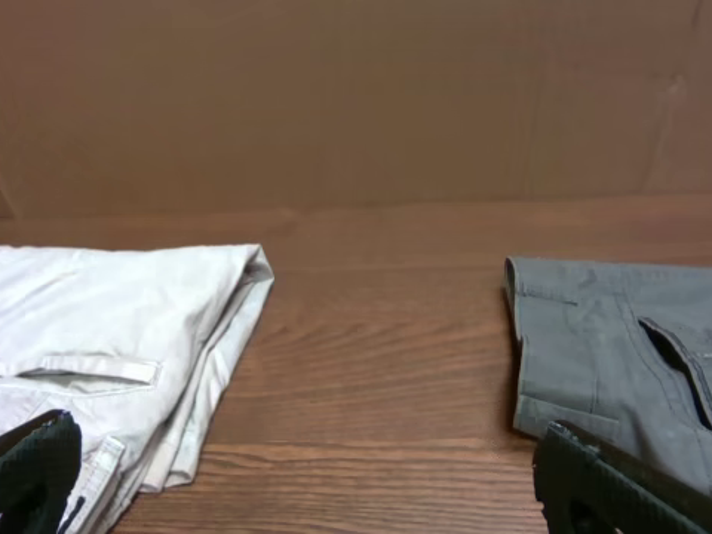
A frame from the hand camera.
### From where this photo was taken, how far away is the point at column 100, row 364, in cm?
Around 29.3 cm.

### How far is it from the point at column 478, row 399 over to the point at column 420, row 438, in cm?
Around 5.4 cm.

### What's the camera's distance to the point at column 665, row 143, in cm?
Around 59.6 cm.

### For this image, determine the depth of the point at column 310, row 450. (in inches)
Around 11.6 in.

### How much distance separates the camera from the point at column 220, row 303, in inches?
Around 14.2 in.

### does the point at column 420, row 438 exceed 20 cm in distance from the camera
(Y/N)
Y.

